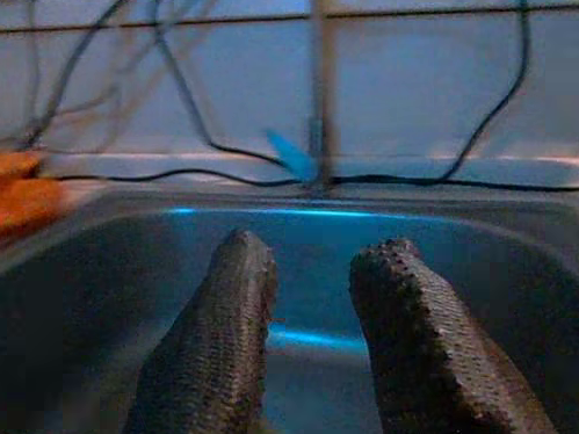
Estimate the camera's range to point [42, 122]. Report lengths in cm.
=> roughly 59.0 centimetres
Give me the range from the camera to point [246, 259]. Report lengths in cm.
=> roughly 8.4 centimetres
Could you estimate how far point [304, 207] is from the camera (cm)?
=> roughly 48.5 centimetres
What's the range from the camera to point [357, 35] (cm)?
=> roughly 47.6 centimetres
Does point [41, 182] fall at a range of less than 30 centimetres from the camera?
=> no
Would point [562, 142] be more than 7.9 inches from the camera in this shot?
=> yes
